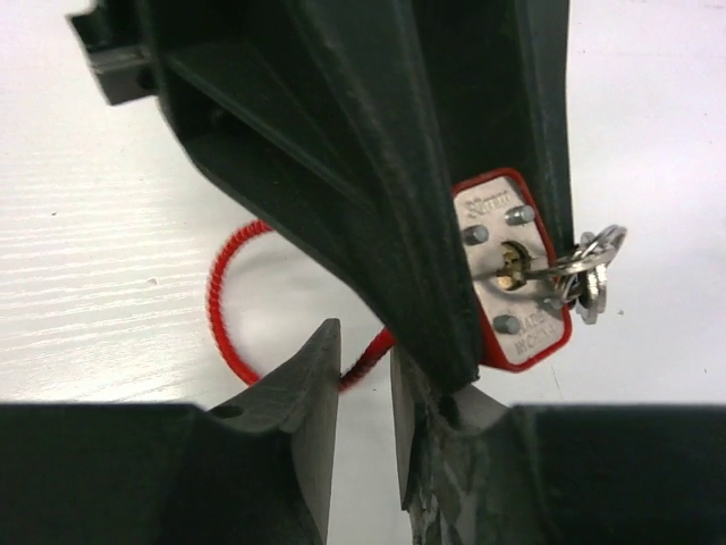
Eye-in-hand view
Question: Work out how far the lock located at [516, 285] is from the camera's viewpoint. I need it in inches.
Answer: 3.0 in

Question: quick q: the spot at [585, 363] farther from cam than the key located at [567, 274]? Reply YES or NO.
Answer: YES

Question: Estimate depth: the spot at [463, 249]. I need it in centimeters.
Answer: 7.0 cm

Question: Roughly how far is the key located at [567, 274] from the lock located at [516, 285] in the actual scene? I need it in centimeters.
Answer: 0.8 cm

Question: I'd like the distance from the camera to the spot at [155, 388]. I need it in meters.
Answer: 0.163 m

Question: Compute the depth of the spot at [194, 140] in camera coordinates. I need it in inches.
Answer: 3.8 in

